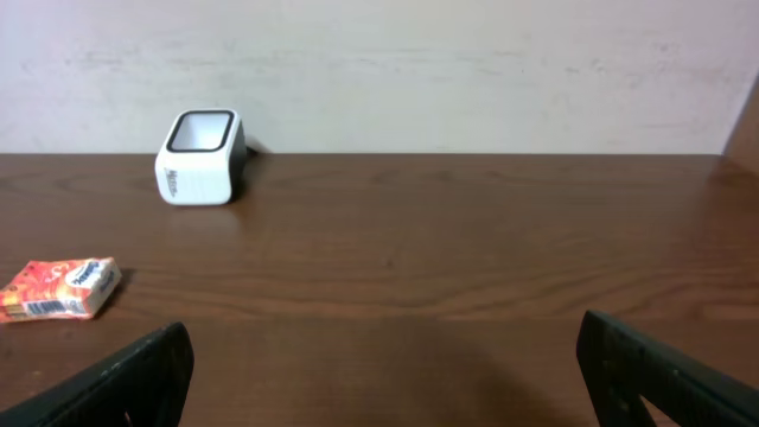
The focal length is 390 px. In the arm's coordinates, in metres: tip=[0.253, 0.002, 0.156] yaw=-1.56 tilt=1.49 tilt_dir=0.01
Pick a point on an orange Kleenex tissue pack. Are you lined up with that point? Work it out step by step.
Orange Kleenex tissue pack: at (59, 290)
Going straight down, the gripper lands: below the picture
Offset right in the picture ≈ -0.257 m
Offset up in the picture ≈ 0.171 m
Picture right, in the arm's axes = (cos(yaw), sin(yaw)) = (cos(-1.56), sin(-1.56)) = (0.011, -1.000)
Picture up, in the arm's axes = (-sin(yaw), cos(yaw)) = (1.000, 0.011)
Move = offset right * picture right + offset up * picture up = -0.257 * (0.011, -1.000) + 0.171 * (1.000, 0.011) = (0.168, 0.259) m
Target = tip + move = (0.253, 0.002) + (0.168, 0.259) = (0.421, 0.261) m
Length of the move = sqrt(0.168^2 + 0.259^2) = 0.309 m
Lined up (within 0.02 m)? 0.309 >= 0.02, so no
